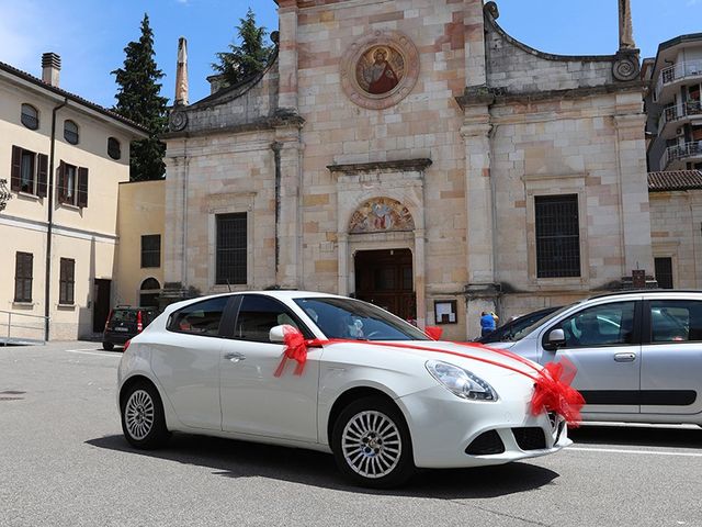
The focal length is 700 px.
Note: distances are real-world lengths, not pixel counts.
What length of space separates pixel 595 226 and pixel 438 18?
8618 millimetres

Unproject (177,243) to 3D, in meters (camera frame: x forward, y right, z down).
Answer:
(25.62, -6.38, -0.74)

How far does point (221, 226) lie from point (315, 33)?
7660 mm

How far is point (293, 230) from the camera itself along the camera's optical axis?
23750 mm

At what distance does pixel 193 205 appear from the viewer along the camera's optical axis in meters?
25.7

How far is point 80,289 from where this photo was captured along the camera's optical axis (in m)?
29.7

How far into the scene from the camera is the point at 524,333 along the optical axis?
886 cm

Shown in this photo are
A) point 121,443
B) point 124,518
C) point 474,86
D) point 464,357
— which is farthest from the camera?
point 474,86

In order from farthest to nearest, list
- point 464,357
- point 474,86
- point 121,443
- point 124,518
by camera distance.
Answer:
1. point 474,86
2. point 121,443
3. point 464,357
4. point 124,518

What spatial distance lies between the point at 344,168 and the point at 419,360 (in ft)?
59.9

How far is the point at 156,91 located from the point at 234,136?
24.4 meters

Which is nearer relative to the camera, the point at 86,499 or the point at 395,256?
the point at 86,499

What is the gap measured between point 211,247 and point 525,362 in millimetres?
20181

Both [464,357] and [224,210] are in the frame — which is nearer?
[464,357]

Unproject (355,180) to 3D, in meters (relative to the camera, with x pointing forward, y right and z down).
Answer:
(23.34, 0.16, -2.77)

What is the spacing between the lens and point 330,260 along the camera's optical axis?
77.4 ft

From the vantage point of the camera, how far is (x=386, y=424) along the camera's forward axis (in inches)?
218

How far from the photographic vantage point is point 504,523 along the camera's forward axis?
15.2ft

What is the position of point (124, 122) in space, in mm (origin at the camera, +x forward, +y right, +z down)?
(32250, -10456, -6507)

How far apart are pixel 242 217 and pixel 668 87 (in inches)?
1582

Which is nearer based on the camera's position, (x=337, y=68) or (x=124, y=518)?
(x=124, y=518)

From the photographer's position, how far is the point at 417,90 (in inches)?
916

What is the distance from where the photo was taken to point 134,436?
7.36 metres
